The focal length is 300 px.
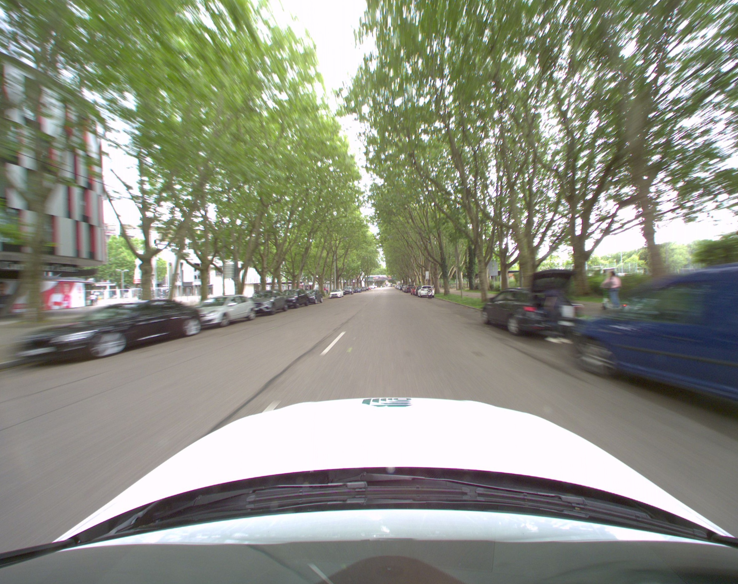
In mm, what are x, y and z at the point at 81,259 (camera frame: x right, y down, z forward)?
(-24190, -2729, 26607)

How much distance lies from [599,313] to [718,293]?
1.70m

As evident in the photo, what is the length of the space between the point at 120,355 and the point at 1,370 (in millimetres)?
2328

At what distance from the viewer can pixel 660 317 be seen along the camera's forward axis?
13.2 feet

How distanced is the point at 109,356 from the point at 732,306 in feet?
39.3

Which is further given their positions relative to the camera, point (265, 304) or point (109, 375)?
point (265, 304)

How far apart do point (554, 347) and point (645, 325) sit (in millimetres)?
3088

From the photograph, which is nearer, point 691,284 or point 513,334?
point 691,284

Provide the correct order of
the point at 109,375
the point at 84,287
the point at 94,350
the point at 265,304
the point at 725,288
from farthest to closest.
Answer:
the point at 84,287 > the point at 265,304 > the point at 94,350 > the point at 109,375 > the point at 725,288

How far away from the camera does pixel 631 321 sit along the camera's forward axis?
4.34m

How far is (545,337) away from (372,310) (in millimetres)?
11350

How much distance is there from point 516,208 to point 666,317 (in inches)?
489

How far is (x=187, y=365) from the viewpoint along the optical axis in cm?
649

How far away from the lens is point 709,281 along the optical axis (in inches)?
136

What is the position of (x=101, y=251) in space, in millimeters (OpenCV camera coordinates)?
(-24885, -3758, 29239)

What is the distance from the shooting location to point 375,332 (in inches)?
393

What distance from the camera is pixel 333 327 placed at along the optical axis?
11.4 meters

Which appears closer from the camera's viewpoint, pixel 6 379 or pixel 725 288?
pixel 725 288

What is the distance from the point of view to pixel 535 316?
8122mm

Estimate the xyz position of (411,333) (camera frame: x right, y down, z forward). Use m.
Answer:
(1.34, 1.28, 9.35)

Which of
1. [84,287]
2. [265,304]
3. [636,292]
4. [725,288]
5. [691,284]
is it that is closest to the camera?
[725,288]

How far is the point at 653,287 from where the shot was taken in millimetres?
4136

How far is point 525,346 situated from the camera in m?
7.20
